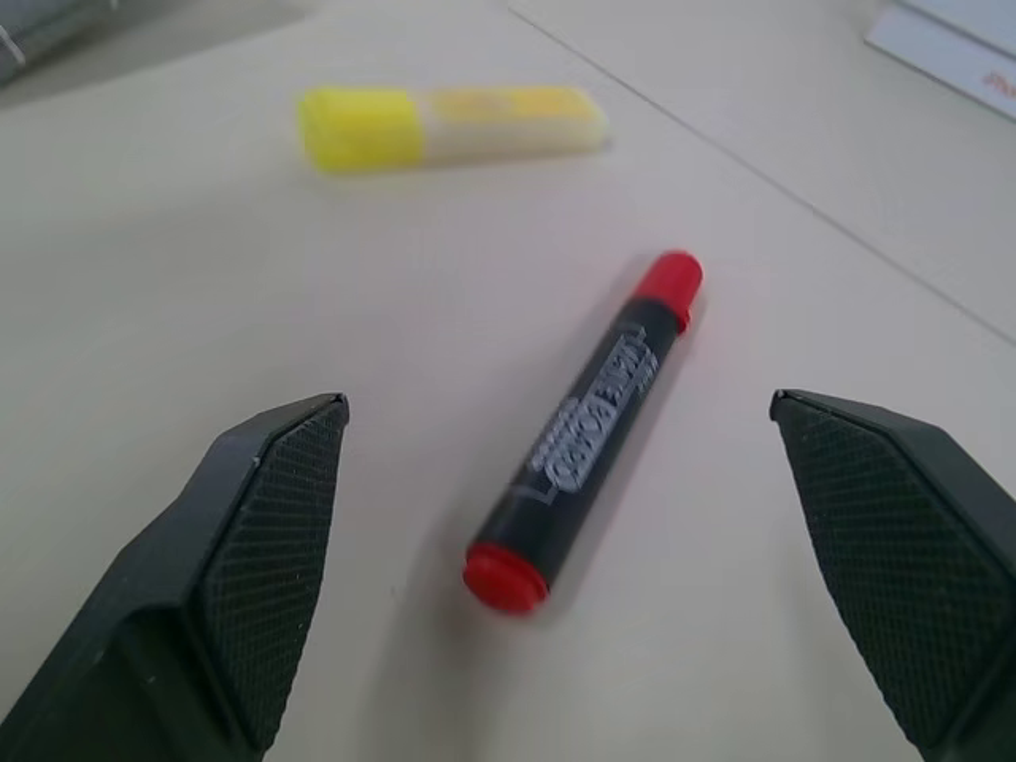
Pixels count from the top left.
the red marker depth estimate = 0.143 meters
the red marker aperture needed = 0.018 meters
